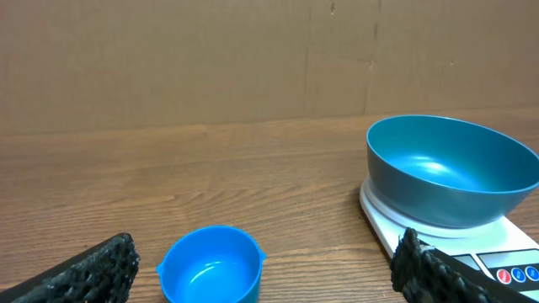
Question: If the gripper stays where it is, which is farther from its fingertips, the small blue scoop at (210, 265) or the white scale at (472, 247)?
Answer: the white scale

Question: What vertical direction in the picture is the empty blue bowl at (451, 171) from the white scale at (472, 247), up or down?
Answer: up

Question: Should a helper move the empty blue bowl at (451, 171) left or right, as seen here, to put it in line with the gripper?
Answer: left

